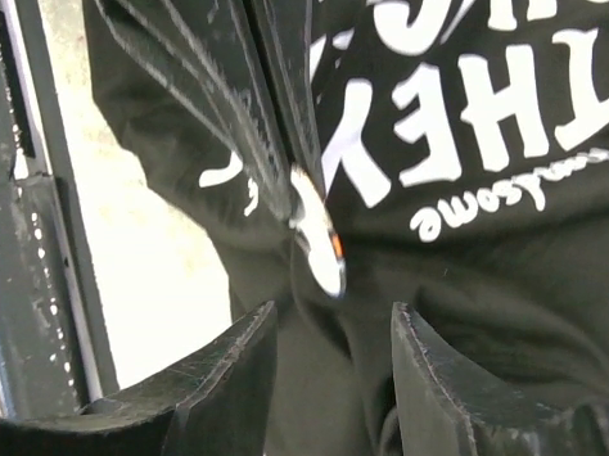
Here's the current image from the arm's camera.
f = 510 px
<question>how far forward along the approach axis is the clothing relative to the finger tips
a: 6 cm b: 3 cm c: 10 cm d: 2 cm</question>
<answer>c</answer>
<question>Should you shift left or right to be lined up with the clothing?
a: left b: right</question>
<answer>b</answer>
